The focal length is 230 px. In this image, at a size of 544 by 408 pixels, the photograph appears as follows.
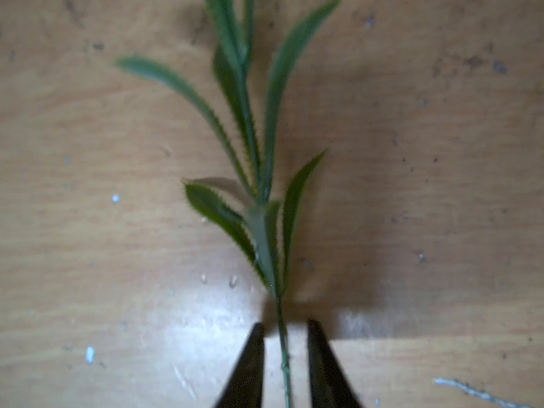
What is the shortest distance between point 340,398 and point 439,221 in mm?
64

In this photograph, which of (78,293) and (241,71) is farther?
(78,293)

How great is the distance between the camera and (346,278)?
0.296 ft

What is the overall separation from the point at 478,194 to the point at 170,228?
0.12 metres

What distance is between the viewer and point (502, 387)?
0.305ft

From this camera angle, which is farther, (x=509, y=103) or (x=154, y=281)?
(x=154, y=281)

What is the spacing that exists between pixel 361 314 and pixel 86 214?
0.391 ft

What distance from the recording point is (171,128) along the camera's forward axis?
87mm

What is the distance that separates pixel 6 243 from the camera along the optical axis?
0.10m

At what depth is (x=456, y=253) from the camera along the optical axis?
0.08m

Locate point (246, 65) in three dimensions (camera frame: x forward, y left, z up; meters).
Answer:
(0.077, 0.008, 0.043)

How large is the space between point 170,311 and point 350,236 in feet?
0.27

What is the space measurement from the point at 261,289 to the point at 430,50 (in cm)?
9.9

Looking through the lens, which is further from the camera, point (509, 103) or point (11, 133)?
point (11, 133)

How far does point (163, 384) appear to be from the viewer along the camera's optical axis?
0.11 meters

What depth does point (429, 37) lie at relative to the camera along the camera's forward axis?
7.2cm

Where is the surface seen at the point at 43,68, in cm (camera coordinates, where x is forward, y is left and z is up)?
(8.8, 8.4, 4.7)

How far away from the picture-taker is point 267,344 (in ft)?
0.33

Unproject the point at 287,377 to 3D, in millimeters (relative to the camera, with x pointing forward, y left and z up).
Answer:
(101, -7, -71)

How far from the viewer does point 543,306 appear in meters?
0.09

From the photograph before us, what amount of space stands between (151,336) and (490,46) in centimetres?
16.4
